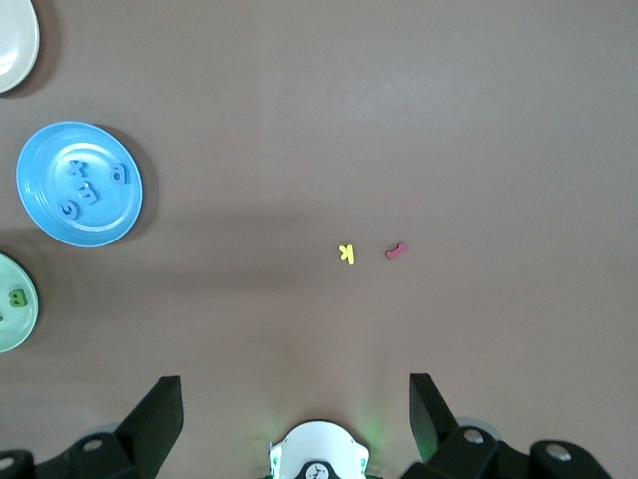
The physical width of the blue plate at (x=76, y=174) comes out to 19.8 cm.
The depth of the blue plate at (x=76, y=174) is 61.7 cm.
